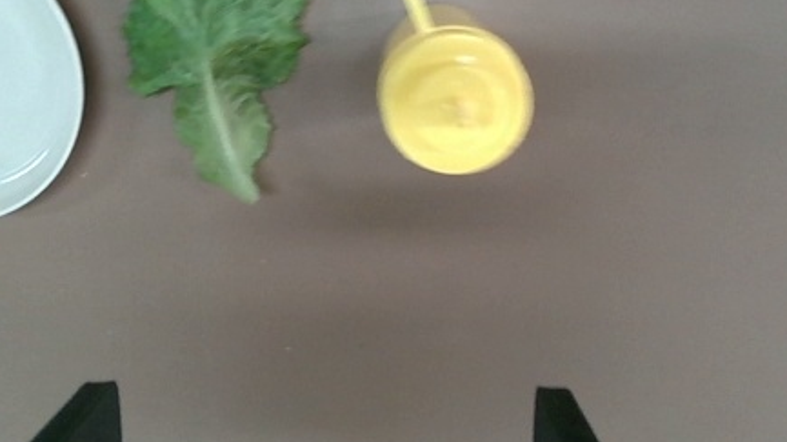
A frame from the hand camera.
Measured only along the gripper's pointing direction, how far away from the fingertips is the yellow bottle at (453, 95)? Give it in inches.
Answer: I'd say 5.1 inches.
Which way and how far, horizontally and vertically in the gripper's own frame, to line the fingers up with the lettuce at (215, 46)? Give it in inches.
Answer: Go 3.5 inches left and 3.6 inches up.
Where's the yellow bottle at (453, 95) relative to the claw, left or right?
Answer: Easy: right.
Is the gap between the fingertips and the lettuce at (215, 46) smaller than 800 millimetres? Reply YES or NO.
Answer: YES
